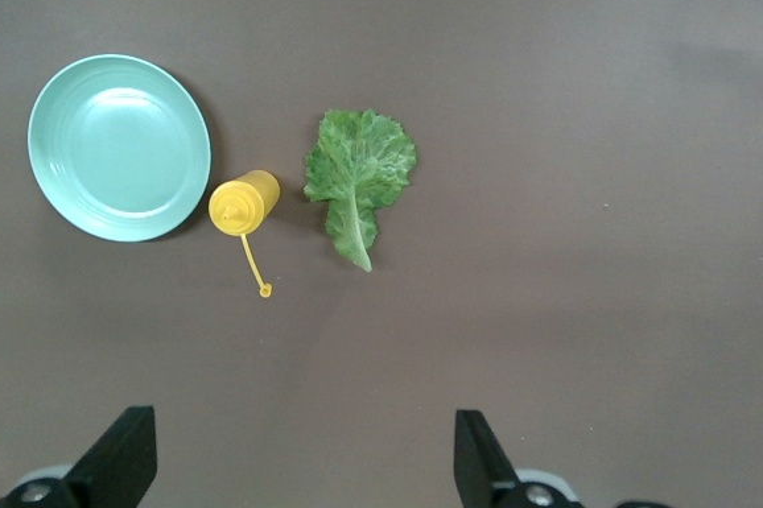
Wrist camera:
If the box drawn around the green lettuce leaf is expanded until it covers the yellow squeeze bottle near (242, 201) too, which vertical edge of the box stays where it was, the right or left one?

right

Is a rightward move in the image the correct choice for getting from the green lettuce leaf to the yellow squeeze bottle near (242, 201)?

no

